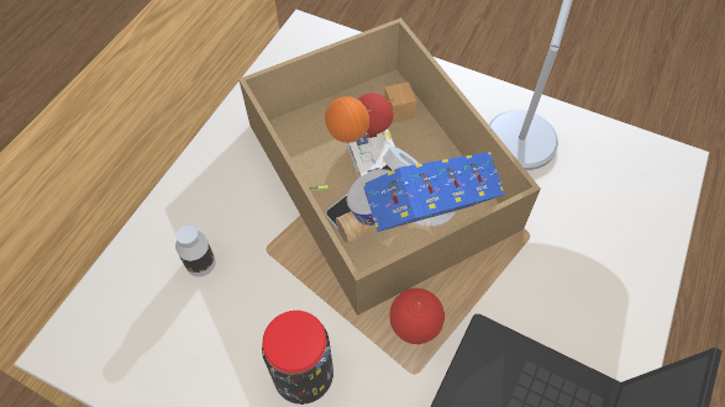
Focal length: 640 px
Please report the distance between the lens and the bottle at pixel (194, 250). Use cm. About 91.5cm
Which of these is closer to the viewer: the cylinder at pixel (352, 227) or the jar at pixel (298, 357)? The jar
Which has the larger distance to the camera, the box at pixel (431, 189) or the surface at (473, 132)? The surface at (473, 132)
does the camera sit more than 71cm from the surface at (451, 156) Yes
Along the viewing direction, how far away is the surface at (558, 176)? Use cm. About 106.4cm
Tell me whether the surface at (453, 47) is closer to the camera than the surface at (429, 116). No
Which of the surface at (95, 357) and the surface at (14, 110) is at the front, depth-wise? The surface at (95, 357)
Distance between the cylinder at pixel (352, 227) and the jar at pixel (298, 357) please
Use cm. About 23.8cm
